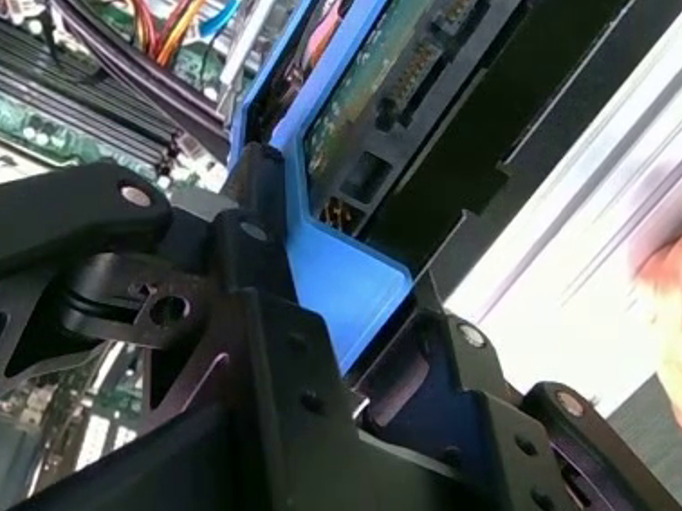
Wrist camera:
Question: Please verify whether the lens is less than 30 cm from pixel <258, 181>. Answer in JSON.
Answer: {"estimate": true}

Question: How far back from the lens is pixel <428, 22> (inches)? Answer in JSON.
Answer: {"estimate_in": 5.1}

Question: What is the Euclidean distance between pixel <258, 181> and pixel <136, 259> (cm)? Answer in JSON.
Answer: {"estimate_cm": 4.1}

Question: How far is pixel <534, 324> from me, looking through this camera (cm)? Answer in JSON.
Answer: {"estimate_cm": 49.4}

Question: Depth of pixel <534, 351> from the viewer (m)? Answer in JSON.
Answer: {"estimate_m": 0.506}

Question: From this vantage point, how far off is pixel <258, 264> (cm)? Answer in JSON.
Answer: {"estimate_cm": 11.1}

